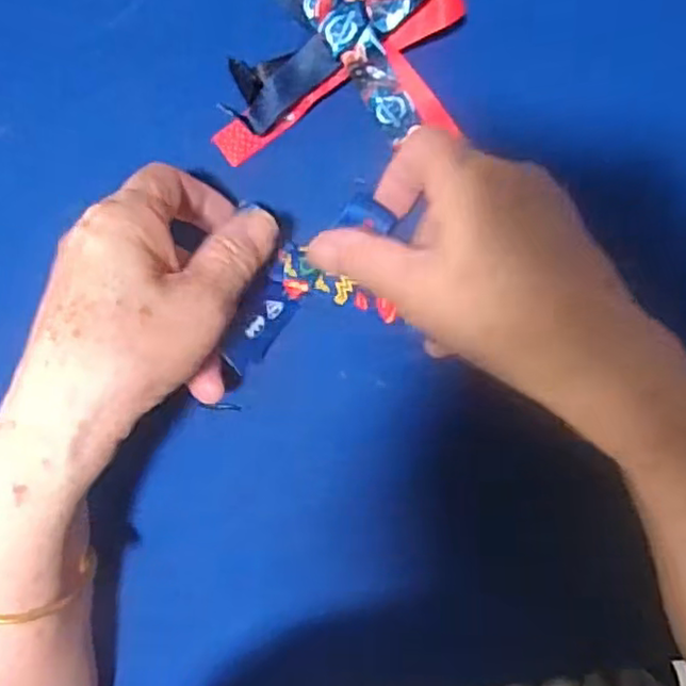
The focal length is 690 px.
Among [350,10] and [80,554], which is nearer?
[80,554]

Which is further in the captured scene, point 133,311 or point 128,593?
point 128,593

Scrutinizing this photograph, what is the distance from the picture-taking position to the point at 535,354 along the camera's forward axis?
26.0 cm

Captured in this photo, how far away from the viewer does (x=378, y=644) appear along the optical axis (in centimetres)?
33.0

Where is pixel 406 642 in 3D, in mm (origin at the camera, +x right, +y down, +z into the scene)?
(31, 147, 330)

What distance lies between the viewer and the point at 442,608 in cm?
33.5

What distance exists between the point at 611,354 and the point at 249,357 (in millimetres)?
166

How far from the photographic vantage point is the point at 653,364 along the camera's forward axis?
258 millimetres

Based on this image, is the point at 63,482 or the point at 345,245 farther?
the point at 345,245

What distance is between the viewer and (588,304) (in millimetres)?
258

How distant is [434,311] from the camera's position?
0.276 meters

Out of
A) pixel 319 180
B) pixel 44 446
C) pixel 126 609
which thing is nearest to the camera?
pixel 44 446

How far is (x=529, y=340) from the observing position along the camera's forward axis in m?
0.259

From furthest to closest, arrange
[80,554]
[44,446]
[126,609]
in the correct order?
[126,609]
[80,554]
[44,446]

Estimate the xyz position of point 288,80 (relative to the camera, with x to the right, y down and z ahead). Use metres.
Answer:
(-0.028, -0.130, 0.354)

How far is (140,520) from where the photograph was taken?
0.331m

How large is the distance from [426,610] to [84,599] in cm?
16.1

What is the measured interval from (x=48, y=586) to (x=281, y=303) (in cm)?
16.2

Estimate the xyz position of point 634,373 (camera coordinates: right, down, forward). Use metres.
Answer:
(0.106, 0.011, 0.254)

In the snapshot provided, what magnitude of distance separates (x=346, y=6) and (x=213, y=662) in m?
0.320

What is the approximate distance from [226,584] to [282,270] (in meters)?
0.157

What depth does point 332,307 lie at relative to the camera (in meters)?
0.338

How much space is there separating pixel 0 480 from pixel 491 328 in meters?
0.190
